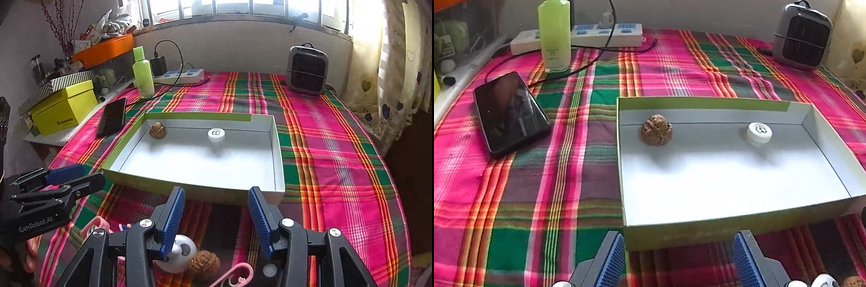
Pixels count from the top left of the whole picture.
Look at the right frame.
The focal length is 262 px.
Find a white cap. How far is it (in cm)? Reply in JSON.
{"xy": [759, 134], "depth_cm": 26.3}
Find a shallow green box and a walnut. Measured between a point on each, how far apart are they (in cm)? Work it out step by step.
Shallow green box: pixel (827, 145), depth ≈ 27.8 cm
Walnut: pixel (656, 130), depth ≈ 24.1 cm
Offset in the image plane ≈ 20.0 cm
Depth offset = 27.8 − 24.1 = 3.7 cm
Distance = √(offset in the image plane² + depth offset²) = √(20.0² + 3.7²) = 20.3 cm
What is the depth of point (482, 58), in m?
0.385
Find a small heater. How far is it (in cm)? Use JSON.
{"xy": [804, 37], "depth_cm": 42.9}
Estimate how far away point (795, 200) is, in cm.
23.2
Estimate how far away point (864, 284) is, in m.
0.153
